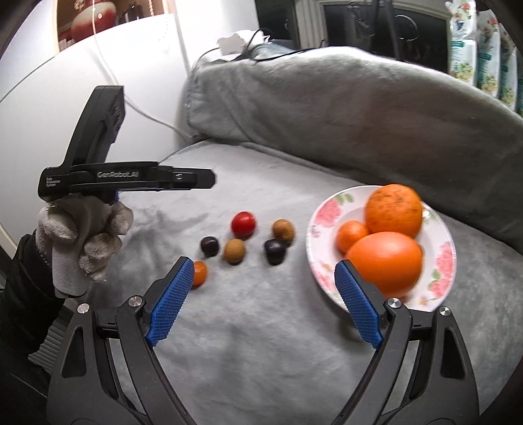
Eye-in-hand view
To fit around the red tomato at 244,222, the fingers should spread 3.1 cm.
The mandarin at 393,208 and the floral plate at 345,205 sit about 6.9 cm from each other.
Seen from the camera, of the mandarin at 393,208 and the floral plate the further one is the floral plate.
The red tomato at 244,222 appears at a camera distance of 23.9 cm.
